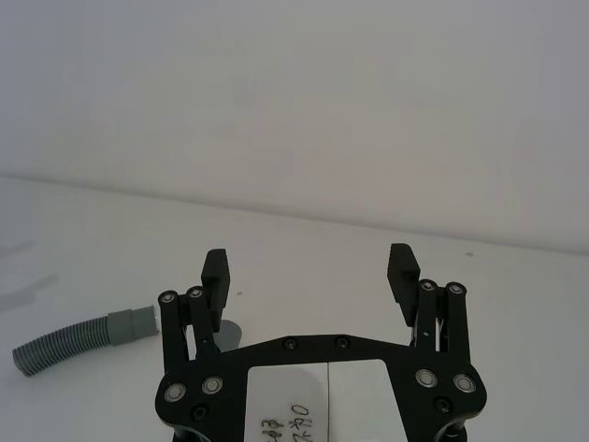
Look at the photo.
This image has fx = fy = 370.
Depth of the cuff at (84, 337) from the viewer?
About 291 mm from the camera.
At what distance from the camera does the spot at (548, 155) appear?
About 401 mm.
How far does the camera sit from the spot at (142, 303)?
I'd say 333 mm.
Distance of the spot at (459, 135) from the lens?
I'd say 402 mm.
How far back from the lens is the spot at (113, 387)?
266 mm.
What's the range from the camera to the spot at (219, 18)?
Estimated at 391 mm.
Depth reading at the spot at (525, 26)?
Around 338 mm.
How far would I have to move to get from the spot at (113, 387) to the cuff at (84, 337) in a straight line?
Around 52 mm.
